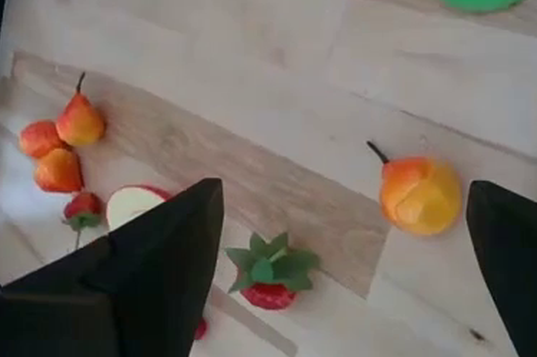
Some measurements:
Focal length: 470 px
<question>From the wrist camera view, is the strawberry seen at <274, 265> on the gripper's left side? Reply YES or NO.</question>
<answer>YES</answer>
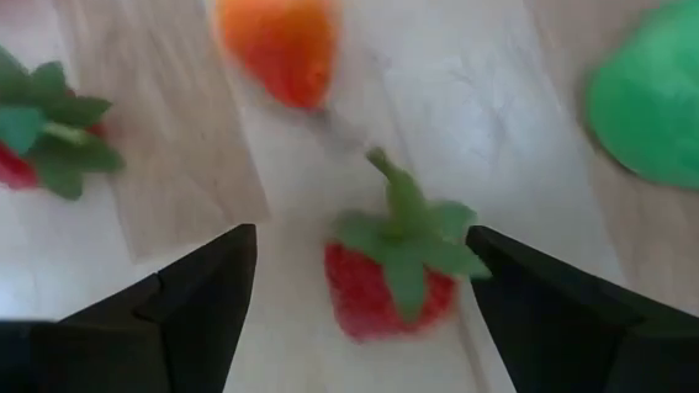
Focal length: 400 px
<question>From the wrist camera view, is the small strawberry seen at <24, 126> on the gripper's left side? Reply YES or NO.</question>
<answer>YES</answer>
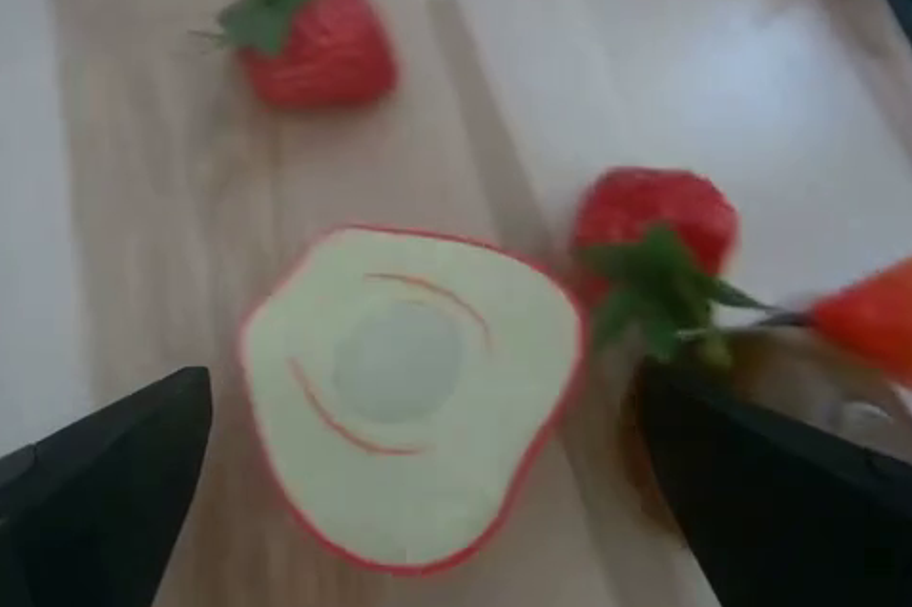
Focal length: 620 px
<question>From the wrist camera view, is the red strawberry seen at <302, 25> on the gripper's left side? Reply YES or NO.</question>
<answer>YES</answer>
